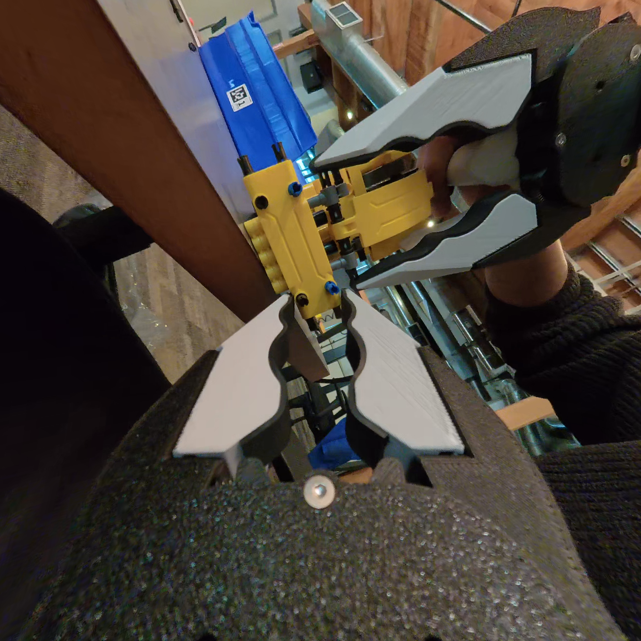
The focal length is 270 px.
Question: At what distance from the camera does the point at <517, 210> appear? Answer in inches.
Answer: Looks like 5.5 inches.

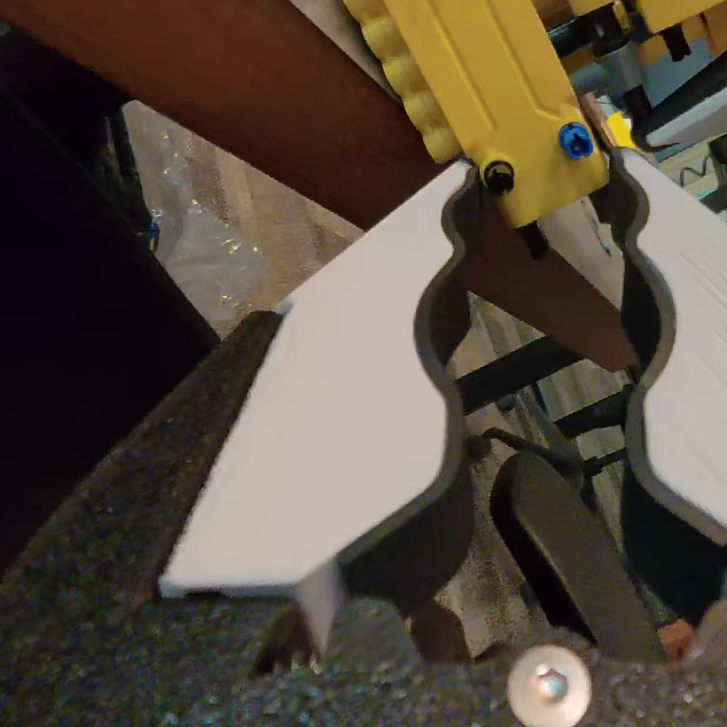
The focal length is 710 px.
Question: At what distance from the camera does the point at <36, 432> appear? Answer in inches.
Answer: Looks like 9.3 inches.

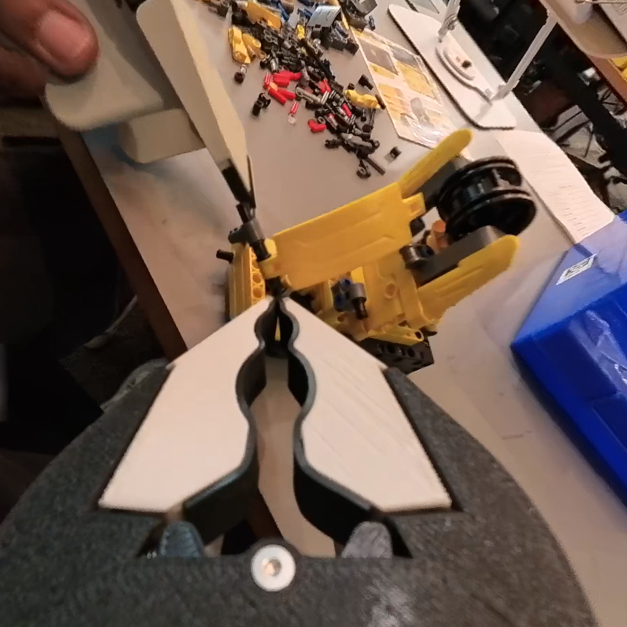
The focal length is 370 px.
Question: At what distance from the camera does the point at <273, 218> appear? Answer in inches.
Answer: Looks like 9.5 inches.

